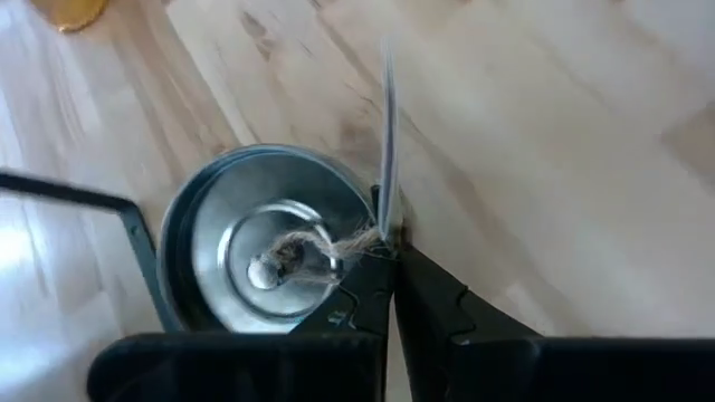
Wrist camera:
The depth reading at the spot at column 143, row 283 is 232 mm.
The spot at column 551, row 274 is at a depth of 169 mm.
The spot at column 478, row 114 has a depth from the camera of 194 mm.
